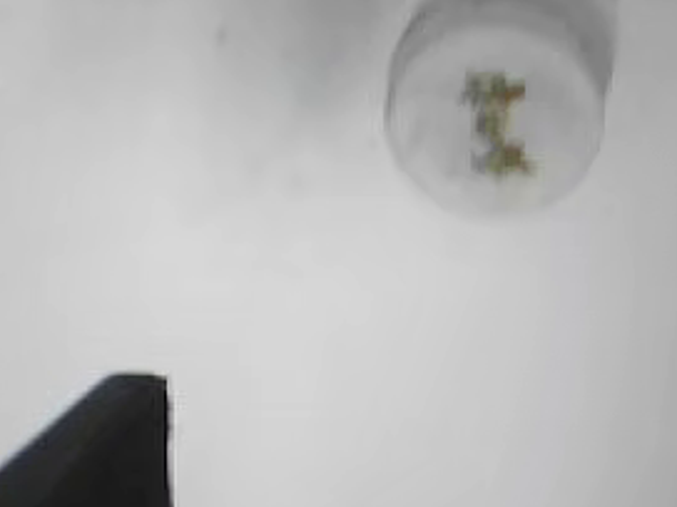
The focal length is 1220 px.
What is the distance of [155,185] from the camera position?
17.9 centimetres

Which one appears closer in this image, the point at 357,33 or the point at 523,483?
the point at 357,33

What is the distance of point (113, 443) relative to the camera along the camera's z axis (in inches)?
4.15

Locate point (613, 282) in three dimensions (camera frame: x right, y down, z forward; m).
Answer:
(0.040, 0.004, 0.177)

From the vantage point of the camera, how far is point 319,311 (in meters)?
0.186

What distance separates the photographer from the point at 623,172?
0.168 m

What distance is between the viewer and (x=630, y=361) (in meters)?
0.183

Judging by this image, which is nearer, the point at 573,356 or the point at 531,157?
the point at 531,157

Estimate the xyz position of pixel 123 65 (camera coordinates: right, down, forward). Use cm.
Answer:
(-2.9, -2.6, 17.0)

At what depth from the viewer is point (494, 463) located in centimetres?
19.7

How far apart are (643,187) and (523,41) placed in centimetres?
3.1

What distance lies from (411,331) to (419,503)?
0.111 ft

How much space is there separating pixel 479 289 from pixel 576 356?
0.019 metres

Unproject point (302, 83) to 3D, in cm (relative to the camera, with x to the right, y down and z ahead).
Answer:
(-0.5, -2.3, 16.7)

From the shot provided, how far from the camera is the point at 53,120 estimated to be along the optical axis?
0.577ft

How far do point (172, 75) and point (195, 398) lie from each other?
55 mm

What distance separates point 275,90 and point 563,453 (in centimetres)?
7.5

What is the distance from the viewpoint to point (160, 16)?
0.165 metres

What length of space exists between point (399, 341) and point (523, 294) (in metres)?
0.021

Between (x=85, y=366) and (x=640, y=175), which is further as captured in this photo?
(x=85, y=366)

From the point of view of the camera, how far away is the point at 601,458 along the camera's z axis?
19.3 cm
